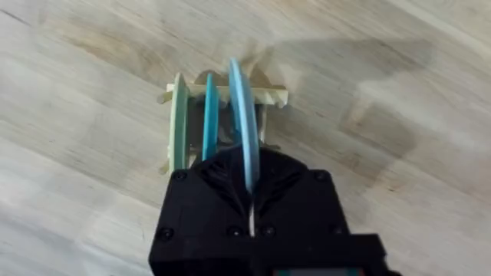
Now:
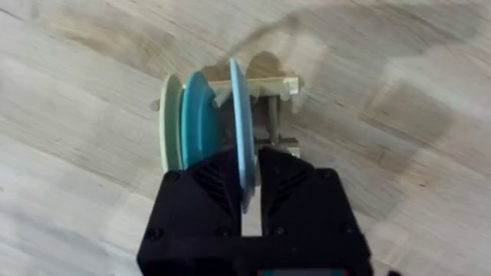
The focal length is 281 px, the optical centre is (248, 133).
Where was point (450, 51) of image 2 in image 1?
[412, 74]
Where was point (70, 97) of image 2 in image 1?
[68, 100]
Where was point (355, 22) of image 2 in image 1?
[335, 45]
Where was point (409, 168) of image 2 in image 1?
[379, 174]
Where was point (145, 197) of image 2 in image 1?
[135, 198]
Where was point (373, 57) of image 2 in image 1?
[349, 75]
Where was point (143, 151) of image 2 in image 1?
[136, 154]
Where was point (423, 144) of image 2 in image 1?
[392, 153]
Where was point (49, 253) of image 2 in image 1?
[29, 257]
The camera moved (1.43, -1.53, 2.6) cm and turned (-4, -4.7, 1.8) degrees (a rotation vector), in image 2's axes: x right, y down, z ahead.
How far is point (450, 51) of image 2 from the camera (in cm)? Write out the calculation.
In image 1: (412, 74)
Lens distortion: small
Without the rotation = (412, 74) rotated by (4, 4.7, -1.8) degrees = (446, 43)
Disparity in y = 43 − 51 = -8 px, too small to triangulate
Estimated depth ≈ 24.9 cm
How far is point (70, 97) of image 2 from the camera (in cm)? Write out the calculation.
In image 1: (68, 100)
Lens distortion: small
Without the rotation = (68, 100) rotated by (4, 4.7, -1.8) degrees = (96, 87)
Disparity in x = 96 − 70 = 26 px
Pixels from centre = 96 − 248 = -152 px
Depth = (focal length × move right − pixels from centre × move ahead) / disparity = (281 × 1.43 − (-152) × 2.6) / 26 = (401.83 − (-395.2)) / 26 = 797.03 / 26 = 30.7 cm
